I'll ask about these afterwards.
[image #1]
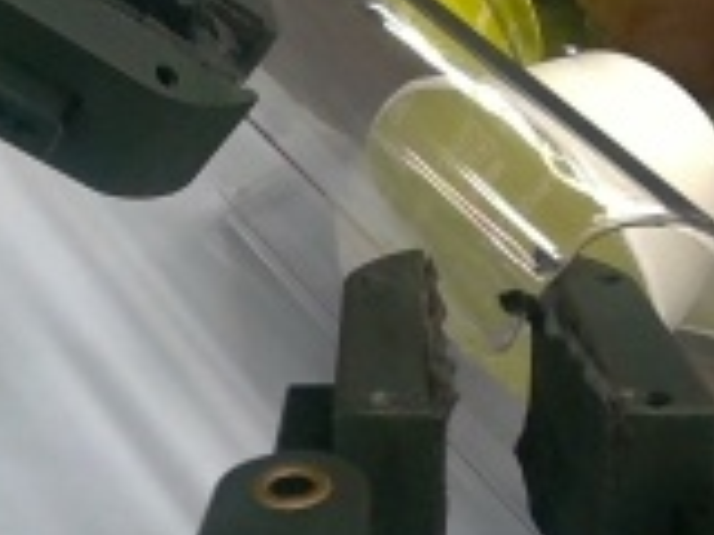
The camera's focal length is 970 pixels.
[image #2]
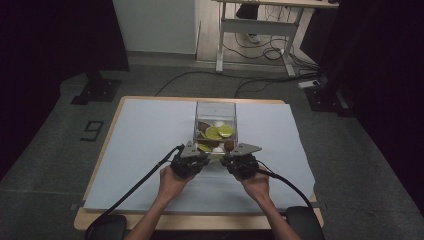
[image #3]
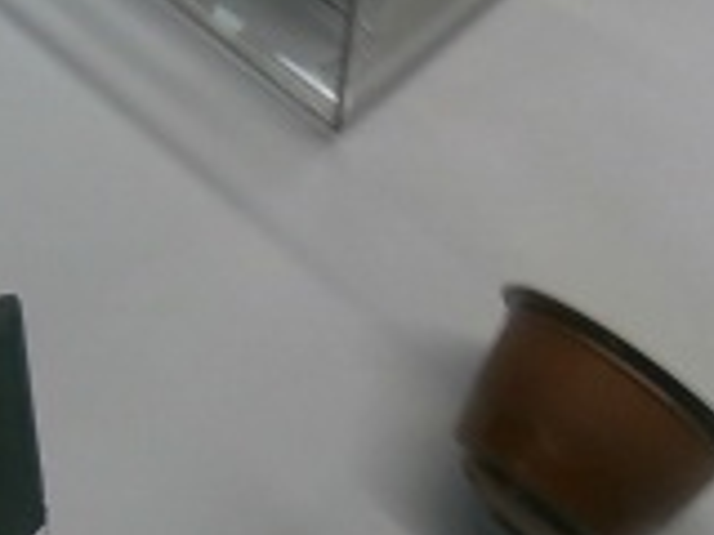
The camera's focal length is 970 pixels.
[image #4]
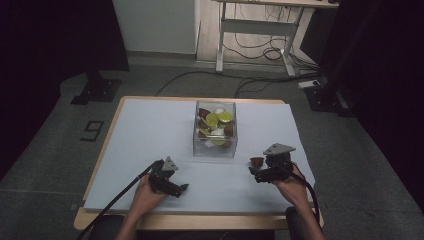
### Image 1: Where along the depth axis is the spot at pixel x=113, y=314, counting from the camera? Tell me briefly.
The estimated depth of the spot at pixel x=113, y=314 from the camera is 0.211 m.

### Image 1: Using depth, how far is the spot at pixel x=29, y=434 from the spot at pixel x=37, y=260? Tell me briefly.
distance from the spot at pixel x=29, y=434 to the spot at pixel x=37, y=260 is roughly 0.043 m

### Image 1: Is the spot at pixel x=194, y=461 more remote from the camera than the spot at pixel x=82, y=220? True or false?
false

